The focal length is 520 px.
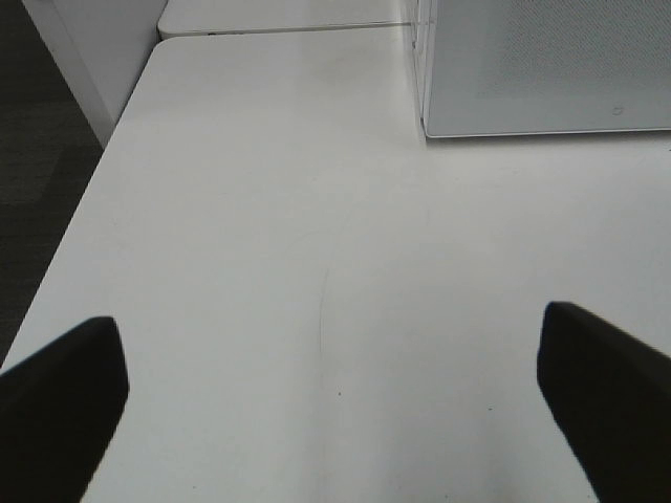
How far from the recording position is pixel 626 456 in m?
0.09

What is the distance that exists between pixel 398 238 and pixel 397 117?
0.574ft

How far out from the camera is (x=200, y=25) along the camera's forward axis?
74.4cm

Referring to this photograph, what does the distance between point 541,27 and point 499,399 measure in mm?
300

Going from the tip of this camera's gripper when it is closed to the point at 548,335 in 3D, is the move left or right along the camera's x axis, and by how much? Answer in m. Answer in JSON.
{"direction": "right", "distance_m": 0.049}

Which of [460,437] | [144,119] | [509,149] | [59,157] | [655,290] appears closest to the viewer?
[460,437]

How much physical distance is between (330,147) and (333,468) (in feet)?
1.07

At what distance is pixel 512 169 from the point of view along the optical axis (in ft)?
1.68

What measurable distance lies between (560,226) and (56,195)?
4.817 feet

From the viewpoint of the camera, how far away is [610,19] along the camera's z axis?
1.408 ft

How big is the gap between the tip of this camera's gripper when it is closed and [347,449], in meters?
0.26

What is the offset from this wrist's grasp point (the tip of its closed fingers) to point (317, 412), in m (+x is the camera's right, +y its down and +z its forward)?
(-0.012, 0.099, 0.248)

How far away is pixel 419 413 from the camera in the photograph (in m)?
0.36

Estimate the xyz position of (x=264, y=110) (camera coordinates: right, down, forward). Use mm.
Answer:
(-81, -138, 607)

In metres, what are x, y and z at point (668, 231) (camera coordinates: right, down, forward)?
(0.287, 0.002, 0.448)

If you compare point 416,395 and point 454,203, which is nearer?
point 416,395

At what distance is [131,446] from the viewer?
363 mm

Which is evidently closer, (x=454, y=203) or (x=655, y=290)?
(x=655, y=290)

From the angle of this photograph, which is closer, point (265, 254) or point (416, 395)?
point (416, 395)

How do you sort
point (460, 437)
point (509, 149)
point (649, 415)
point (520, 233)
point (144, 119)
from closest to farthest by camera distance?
point (649, 415) < point (460, 437) < point (520, 233) < point (509, 149) < point (144, 119)

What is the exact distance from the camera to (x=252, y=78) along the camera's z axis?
25.71 inches

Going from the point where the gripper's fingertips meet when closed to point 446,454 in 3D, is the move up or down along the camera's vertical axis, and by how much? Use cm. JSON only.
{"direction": "down", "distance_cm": 11.8}

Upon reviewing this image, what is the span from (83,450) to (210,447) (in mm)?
280

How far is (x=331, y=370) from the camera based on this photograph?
1.275 feet

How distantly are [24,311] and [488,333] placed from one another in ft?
4.07

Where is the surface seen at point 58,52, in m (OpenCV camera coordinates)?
(-0.283, -0.180, 0.536)

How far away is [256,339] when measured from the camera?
0.41 meters
